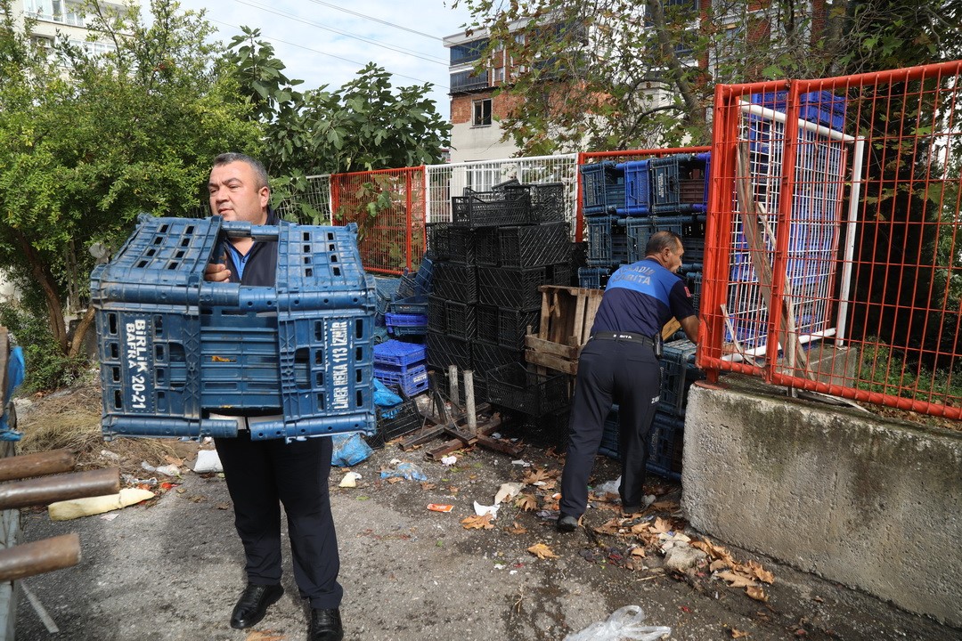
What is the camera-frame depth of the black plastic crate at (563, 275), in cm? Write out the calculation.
Opposite edges: (546, 273), (577, 273)
Real size across the line of sight ≈ 30.5 cm
Apparent size = 577 − 546 = 31 px
Focal length ≈ 630 px
Distance = focal length × real size / apparent size = 630 × 30.5 / 31 = 619.8 cm
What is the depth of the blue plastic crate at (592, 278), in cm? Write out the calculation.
Opposite edges: (577, 271), (612, 271)
Real size across the line of sight ≈ 33.2 cm
Apparent size = 612 − 577 = 35 px
Distance = focal length × real size / apparent size = 630 × 33.2 / 35 = 597.6 cm
